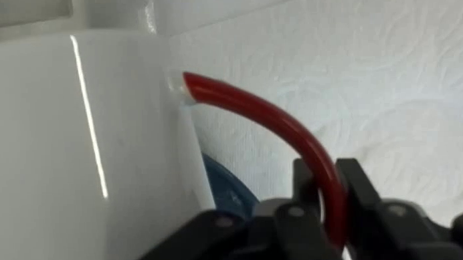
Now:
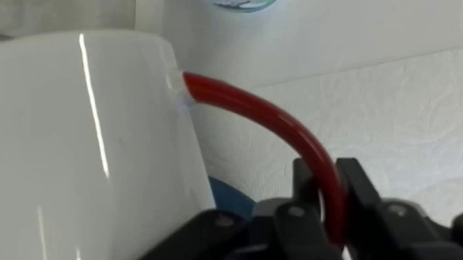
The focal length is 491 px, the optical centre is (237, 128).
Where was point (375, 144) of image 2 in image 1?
[331, 73]
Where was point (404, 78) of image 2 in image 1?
[358, 1]
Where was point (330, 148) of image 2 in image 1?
[286, 81]
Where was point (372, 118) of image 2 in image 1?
[327, 47]
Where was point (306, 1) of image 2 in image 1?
out of view
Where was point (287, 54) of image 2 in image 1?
out of view
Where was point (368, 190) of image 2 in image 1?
on the gripper
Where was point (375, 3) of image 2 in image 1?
out of view
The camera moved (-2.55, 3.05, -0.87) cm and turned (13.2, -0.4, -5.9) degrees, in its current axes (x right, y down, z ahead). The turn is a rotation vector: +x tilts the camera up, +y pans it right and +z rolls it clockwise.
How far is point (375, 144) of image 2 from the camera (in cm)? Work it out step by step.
Same point in image 1: (331, 73)
Lens distortion: small
With the camera's turn undone = (331, 73) rotated by (-13.2, 0.4, 5.9) degrees = (334, 197)
Disparity in y = 197 - 144 = 53 px
Pixels from centre = 197 - 128 = 69 px
Depth = (focal length * move down - pixels from centre * move ahead) / disparity = (491 * 3.05 - 69 * (-0.87)) / 53 = (1497.55 - (-60.03)) / 53 = 1557.58 / 53 = 29.4 cm
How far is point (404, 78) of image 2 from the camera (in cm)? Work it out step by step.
Same point in image 1: (358, 1)
Lens distortion: small
With the camera's turn undone = (358, 1) rotated by (-13.2, 0.4, 5.9) degrees = (364, 129)
Disparity in y = 129 - 78 = 51 px
Pixels from centre = 129 - 128 = 1 px
Depth = (focal length * move down - pixels from centre * move ahead) / disparity = (491 * 3.05 - 1 * (-0.87)) / 51 = (1497.55 - (-0.87)) / 51 = 1498.42 / 51 = 29.4 cm
